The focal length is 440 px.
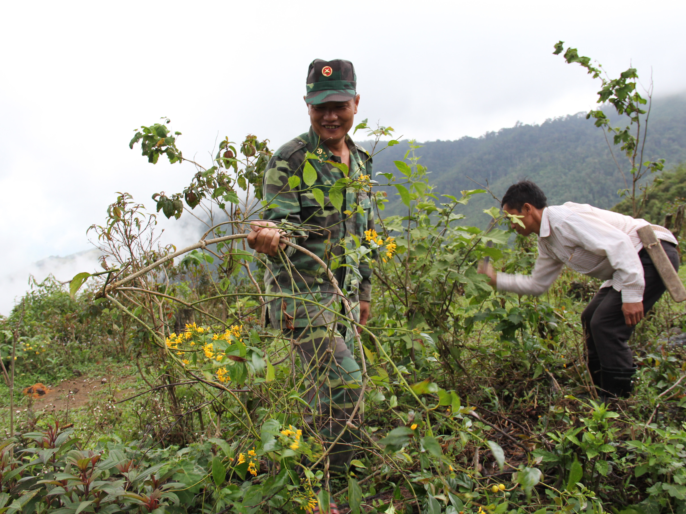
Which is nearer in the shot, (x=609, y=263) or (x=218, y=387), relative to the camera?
(x=218, y=387)

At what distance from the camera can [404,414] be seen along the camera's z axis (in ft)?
5.33

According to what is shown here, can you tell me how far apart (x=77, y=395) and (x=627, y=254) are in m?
4.66

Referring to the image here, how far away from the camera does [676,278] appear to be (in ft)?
7.74

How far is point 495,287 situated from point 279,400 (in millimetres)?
1757

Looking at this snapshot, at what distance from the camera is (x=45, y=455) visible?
1.21 meters

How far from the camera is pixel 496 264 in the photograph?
3448mm

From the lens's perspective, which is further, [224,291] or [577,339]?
[577,339]

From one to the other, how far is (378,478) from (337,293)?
0.85 m

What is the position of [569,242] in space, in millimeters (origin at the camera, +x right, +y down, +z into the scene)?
(1282, -82, 2491)

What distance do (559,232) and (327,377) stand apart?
1.75m

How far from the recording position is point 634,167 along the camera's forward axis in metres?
3.52

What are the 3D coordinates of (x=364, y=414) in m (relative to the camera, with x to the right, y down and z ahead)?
(0.11, 0.76, 2.15)

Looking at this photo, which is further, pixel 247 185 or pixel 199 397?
pixel 247 185

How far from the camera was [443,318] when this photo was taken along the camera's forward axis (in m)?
2.56

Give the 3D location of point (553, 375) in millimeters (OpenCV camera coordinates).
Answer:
(1276, 716, 2665)

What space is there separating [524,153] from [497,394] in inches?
1949

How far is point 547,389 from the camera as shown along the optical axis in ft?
8.58

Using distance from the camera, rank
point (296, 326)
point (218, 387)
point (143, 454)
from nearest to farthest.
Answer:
point (218, 387)
point (143, 454)
point (296, 326)

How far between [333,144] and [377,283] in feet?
3.78

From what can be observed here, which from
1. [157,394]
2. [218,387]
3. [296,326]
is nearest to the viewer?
[218,387]

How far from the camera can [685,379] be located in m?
2.22

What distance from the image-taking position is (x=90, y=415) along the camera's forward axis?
115 inches
